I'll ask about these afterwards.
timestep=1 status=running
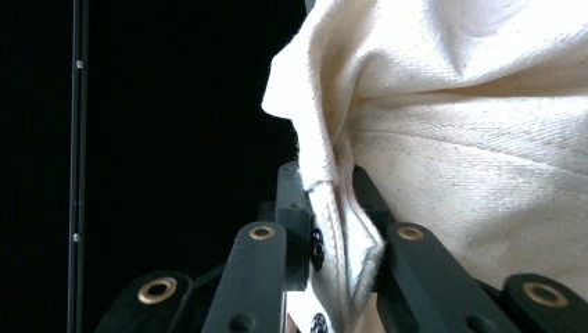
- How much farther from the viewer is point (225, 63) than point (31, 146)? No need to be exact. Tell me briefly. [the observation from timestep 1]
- Just about 29 cm.
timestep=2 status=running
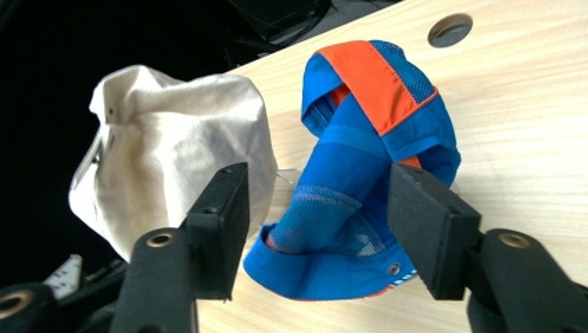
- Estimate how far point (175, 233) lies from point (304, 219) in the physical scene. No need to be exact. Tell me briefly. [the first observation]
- About 115 cm, straight-line.
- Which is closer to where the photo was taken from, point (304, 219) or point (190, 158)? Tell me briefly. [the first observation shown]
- Point (304, 219), by the look of it.
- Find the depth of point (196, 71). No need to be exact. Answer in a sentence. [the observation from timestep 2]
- It's 151 cm away.
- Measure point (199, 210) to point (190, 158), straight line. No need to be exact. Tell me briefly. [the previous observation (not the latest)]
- Just about 20 cm.
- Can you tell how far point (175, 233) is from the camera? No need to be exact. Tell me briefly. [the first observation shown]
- Somewhere near 112 cm.
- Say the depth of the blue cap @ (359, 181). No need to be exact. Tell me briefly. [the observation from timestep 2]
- Close to 19 cm.
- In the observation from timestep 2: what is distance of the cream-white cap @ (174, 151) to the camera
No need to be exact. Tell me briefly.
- 24 cm.
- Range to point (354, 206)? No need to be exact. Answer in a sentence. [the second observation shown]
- Its depth is about 19 cm.
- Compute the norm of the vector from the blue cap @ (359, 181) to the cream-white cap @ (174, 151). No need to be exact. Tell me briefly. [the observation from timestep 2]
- Roughly 15 cm.
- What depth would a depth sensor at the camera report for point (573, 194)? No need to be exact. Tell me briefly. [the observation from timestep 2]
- About 23 cm.
